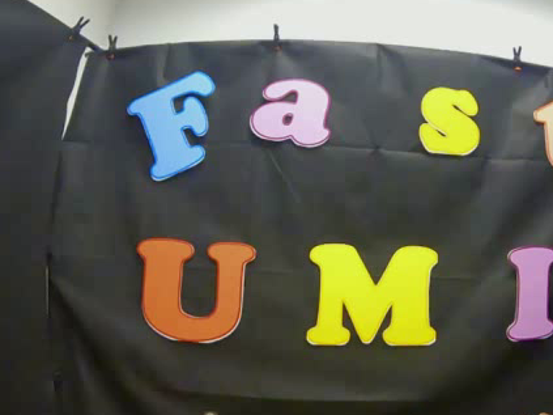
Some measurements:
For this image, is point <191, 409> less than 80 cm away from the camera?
No.

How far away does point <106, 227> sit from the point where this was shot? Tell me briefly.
112.7 cm or so.

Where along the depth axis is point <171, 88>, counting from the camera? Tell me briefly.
122.8 cm.

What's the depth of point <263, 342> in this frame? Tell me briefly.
Its depth is about 102.2 cm.

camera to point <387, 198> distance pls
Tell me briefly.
Estimated at 107.9 cm.

